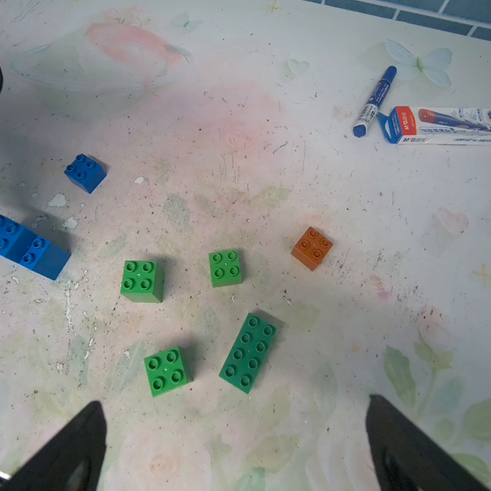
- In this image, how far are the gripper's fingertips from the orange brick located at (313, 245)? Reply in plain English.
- The distance separating the orange brick located at (313, 245) from the fingertips is 235 mm.
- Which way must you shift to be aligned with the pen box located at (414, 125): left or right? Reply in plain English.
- With respect to the fingers, the pen box is located on the right.
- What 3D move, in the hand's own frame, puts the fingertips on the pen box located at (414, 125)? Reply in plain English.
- Using the gripper's own axes, the move from the fingertips to the pen box located at (414, 125) is 237 mm to the right, 56 mm up and 334 mm forward.
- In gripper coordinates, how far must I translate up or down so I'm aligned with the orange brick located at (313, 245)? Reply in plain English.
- The gripper's vertical error to the orange brick located at (313, 245), expressed in its own frame, is 47 mm down.
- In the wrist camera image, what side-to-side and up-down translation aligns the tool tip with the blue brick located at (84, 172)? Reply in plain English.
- To face the blue brick located at (84, 172) head-on, the hand should translate 174 mm to the left and 13 mm up.
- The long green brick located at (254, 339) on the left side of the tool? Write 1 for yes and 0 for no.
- 0
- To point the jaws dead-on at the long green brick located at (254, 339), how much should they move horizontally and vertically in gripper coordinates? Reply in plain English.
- To line the gripper up with the long green brick located at (254, 339) in its own frame, it should move 23 mm to the right and 109 mm down.
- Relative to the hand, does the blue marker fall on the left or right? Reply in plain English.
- With the gripper as reference, the blue marker sits to the right.
